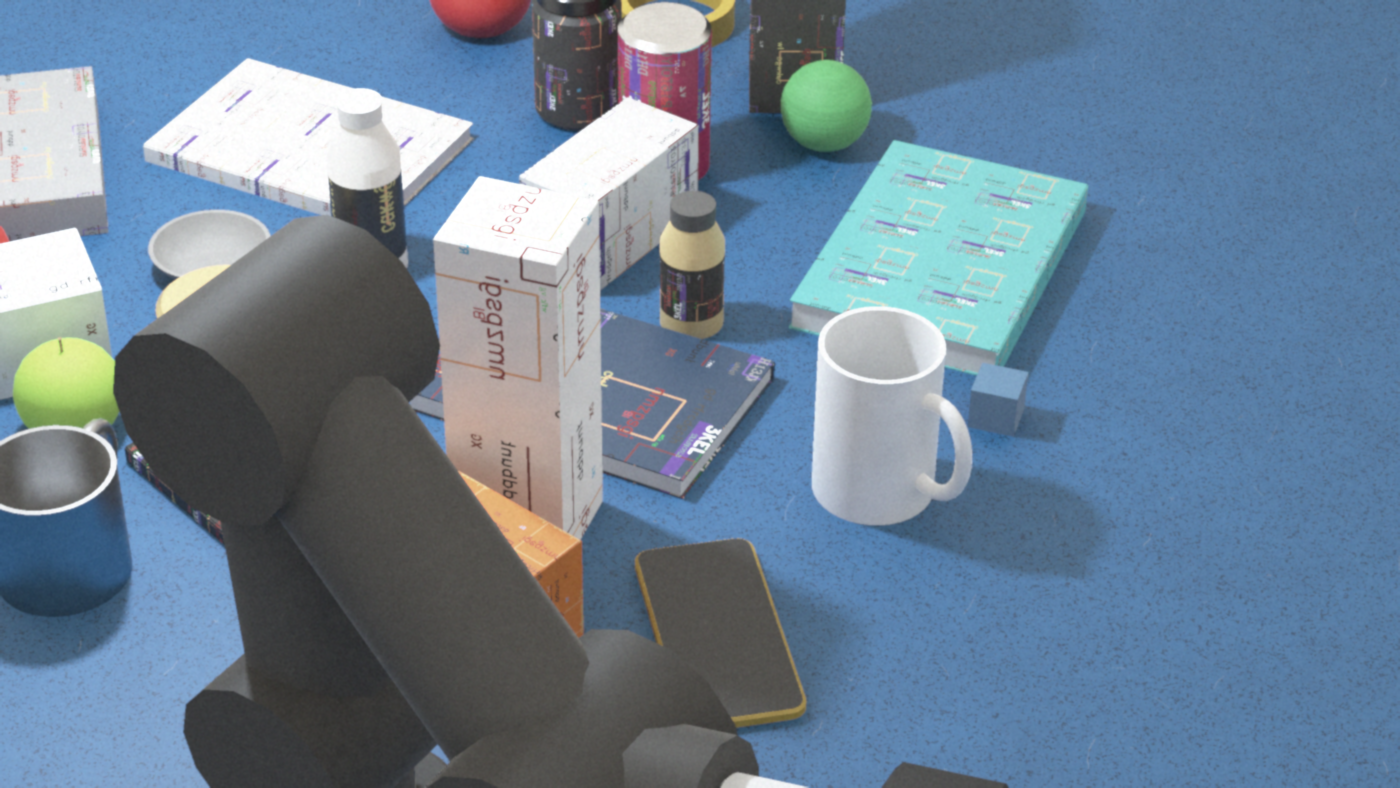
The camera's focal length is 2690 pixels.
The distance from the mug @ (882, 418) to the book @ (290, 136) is 2 ft.
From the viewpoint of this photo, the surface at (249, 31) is 7 ft away.
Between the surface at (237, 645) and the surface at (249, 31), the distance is 2 ft.
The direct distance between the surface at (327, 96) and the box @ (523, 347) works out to 2 ft.
